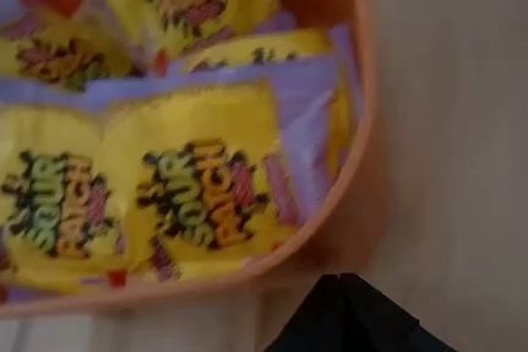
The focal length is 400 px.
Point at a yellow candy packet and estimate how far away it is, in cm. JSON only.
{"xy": [42, 239], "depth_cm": 13.9}
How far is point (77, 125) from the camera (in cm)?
14.0
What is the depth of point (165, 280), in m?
0.133
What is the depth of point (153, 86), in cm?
13.3
